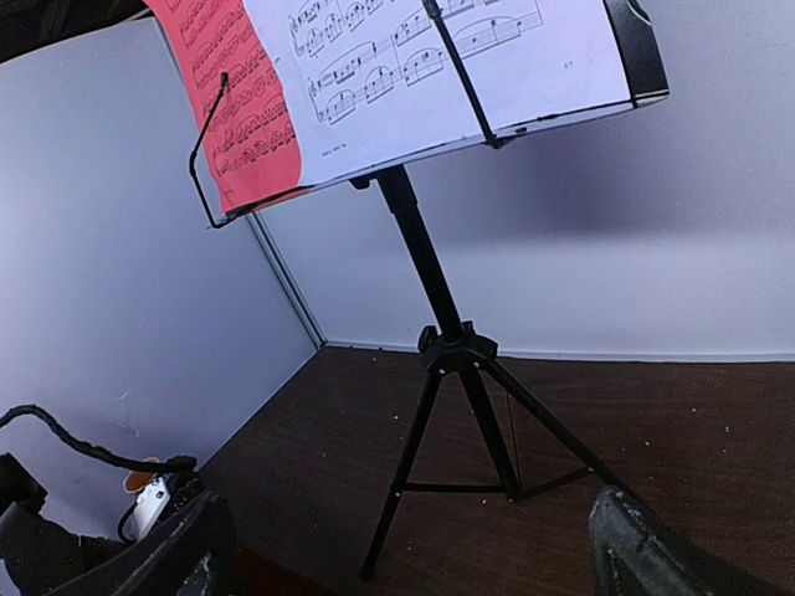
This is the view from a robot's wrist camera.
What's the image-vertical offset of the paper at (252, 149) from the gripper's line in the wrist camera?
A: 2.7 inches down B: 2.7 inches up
B
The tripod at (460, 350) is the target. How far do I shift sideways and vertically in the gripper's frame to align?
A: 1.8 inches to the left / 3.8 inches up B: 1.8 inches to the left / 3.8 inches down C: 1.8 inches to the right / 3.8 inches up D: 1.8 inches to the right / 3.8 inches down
D
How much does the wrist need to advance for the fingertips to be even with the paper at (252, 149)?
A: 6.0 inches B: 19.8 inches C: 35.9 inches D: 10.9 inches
D
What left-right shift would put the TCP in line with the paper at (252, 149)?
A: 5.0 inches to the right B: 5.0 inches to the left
B
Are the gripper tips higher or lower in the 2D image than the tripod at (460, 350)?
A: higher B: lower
B
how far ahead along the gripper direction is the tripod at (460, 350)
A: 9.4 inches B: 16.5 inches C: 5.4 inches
A
